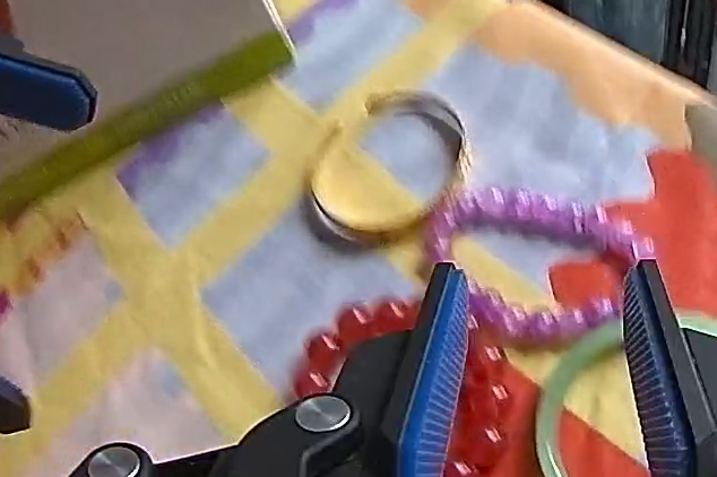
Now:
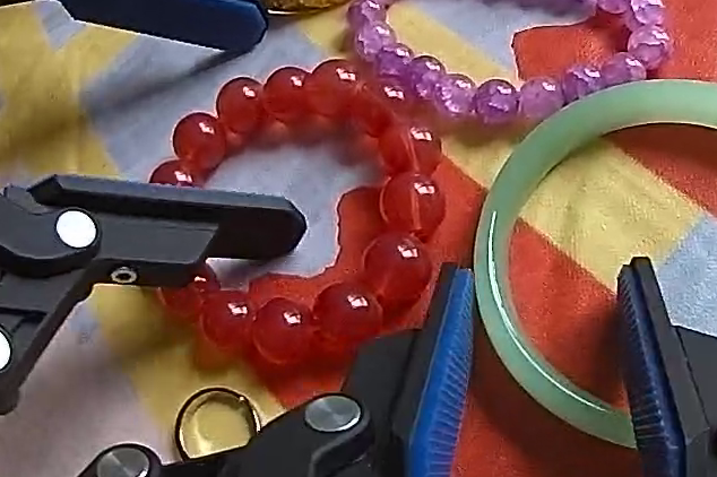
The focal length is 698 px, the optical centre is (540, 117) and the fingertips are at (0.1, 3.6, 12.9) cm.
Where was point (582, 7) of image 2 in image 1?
[596, 244]
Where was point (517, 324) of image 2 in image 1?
out of view
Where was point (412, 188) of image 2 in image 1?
[491, 391]
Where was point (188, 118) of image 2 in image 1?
[315, 335]
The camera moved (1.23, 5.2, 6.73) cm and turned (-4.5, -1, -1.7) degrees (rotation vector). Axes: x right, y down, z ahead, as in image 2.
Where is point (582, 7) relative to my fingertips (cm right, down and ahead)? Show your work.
Same point in image 1: (596, 244)
Lens distortion: small
Without the rotation = (596, 244) rotated by (4.5, 1, 1.7) degrees = (605, 190)
Parallax in y = 190 - 7 = 183 px
Pixels from centre = 190 - 117 = 73 px
Depth = (focal length × move down - pixels from centre × move ahead) / parallax = (698 × 5.2 - 73 × 6.73) / 183 = (3629.6 - 491.29) / 183 = 3138.31 / 183 = 17.1 cm
Right of the camera = (x - centre x) × depth / focal length = (582 - 540) × 17.1 / 698 = 1.0 cm
Down from the camera = (y - centre y) × depth / focal length = (7 - 117) × 17.1 / 698 = -2.7 cm
From the fingertips = (right, down, depth) - fingertips = (1.0, -2.7, 17.1) - (0.1, 3.6, 12.9) = (0.9, -6.3, 4.2) cm
Would the fingertips close on that exact spot? no
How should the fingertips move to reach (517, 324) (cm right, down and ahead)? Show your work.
Same point in image 1: out of view, so can't triangulate
Estimated depth ≈ 12.5 cm
Right of the camera = (x - centre x) × depth / focal length = (517 - 540) × 12.5 / 698 = -0.4 cm
Down from the camera = (y - centre y) × depth / focal length = (324 - 117) × 12.5 / 698 = 3.7 cm
From the fingertips = (right, down, depth) - fingertips = (-0.4, 3.7, 12.5) - (0.1, 3.6, 12.9) = (-0.5, 0.1, -0.4) cm
Would the fingertips close on that exact spot? yes
